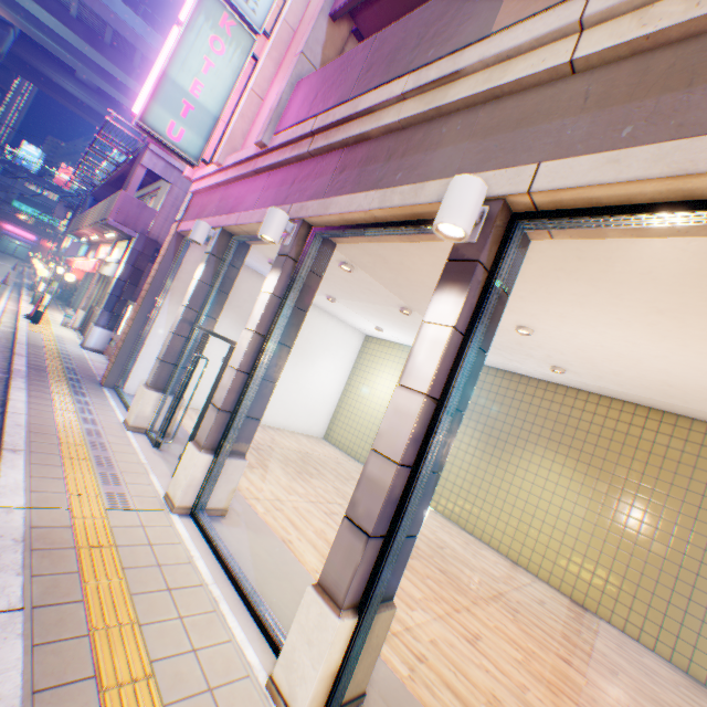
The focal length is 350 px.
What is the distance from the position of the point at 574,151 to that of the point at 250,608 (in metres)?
4.77

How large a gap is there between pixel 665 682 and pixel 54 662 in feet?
26.7

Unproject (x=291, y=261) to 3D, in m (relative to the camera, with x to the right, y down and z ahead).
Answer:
(-0.87, -1.28, 4.91)

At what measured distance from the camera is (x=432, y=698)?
330cm

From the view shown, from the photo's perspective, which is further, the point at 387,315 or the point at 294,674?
the point at 387,315

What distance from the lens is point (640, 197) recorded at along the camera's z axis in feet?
7.55

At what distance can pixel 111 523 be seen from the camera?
3.86 metres

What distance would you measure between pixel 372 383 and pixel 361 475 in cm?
1013

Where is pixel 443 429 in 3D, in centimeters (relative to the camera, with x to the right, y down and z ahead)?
(73, 61, 285)

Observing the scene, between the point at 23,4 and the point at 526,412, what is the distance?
2136 inches

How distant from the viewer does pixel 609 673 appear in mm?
5066

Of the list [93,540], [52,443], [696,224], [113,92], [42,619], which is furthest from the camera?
[113,92]

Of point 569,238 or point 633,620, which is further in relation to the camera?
point 633,620

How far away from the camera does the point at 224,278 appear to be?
7215 millimetres

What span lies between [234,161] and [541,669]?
31.3ft

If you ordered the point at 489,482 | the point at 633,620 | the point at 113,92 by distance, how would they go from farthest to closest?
the point at 113,92 → the point at 489,482 → the point at 633,620

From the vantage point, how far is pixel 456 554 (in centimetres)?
728

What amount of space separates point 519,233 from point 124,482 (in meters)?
5.57

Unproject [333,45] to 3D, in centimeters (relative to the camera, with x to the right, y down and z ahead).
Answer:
(-37, -564, 648)

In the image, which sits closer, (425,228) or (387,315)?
(425,228)

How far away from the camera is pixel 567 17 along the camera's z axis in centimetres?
272

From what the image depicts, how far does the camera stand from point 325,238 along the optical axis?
17.1 ft

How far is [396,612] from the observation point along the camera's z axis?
173 inches
